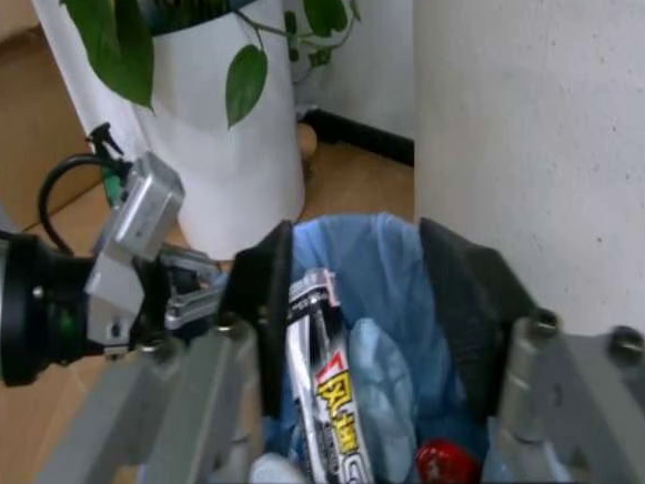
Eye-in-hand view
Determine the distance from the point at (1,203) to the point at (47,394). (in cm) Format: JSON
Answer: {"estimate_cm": 57.3}
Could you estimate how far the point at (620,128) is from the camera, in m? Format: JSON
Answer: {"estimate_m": 0.200}
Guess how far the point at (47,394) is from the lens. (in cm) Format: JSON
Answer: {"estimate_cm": 75.6}
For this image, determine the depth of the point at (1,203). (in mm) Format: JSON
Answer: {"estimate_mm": 1050}
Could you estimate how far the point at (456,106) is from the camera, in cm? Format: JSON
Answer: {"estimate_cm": 28.4}
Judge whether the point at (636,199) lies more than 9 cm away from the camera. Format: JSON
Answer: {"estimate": true}
